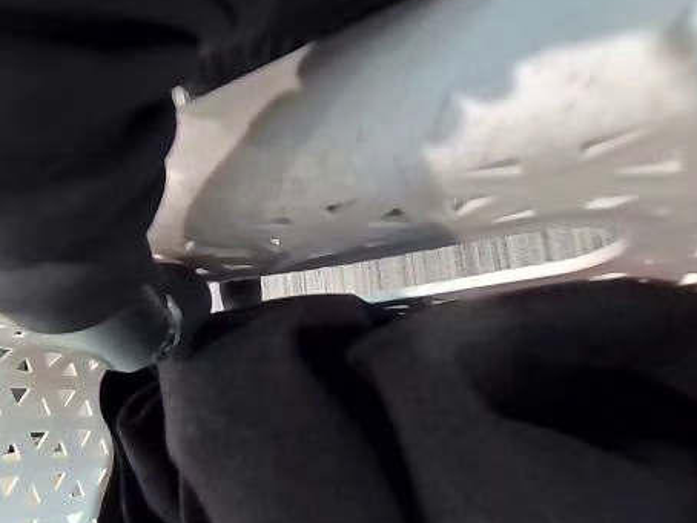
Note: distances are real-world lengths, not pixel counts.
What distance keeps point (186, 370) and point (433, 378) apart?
52 mm

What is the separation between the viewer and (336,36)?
6.6cm

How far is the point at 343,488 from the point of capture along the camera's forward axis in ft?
0.294

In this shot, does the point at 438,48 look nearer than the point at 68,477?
Yes

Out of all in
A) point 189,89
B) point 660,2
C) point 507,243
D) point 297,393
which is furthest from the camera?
point 507,243

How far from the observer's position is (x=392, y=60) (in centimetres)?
6.4

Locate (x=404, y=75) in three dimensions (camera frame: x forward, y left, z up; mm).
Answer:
(64, -7, 25)

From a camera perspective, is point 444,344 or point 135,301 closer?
point 135,301

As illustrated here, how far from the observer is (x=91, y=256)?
0.199 feet

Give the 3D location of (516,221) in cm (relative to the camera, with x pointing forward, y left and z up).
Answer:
(8.1, -2.7, 0.7)

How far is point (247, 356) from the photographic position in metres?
0.097

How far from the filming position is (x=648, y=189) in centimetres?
7.1

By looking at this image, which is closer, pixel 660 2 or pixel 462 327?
pixel 660 2

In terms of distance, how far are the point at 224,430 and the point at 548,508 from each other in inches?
2.40

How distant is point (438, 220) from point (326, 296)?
0.036 m

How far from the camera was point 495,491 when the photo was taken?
91mm

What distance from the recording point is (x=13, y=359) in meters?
0.151

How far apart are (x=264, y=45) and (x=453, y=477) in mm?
83

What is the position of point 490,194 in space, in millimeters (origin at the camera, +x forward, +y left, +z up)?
(74, -21, 10)

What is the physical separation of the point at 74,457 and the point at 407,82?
186mm

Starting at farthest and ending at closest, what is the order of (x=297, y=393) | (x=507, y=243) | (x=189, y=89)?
(x=507, y=243)
(x=297, y=393)
(x=189, y=89)

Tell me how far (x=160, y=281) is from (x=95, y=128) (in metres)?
0.044

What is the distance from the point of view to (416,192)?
0.076 m
